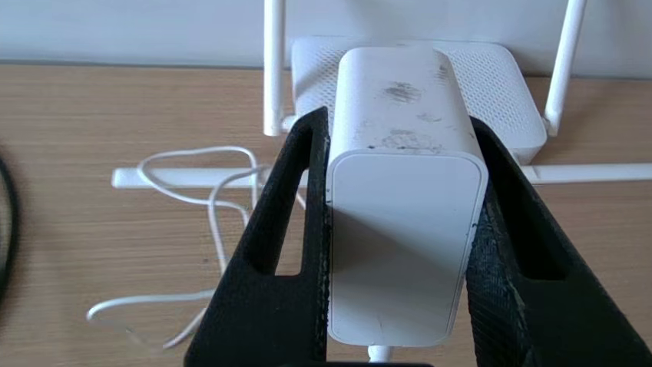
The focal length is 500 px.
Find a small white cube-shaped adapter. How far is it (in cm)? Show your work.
Pixel: (406, 170)
Opposite edges: (326, 196), (483, 196)
Span in the image = 483 - 326 = 157 px
Actual span ≈ 3.0 cm
Depth = focal length · actual span / span in the image = 500 · 3.0 / 157 = 9.6 cm
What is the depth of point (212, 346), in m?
0.066
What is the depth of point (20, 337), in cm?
30.7
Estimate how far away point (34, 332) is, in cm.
30.9
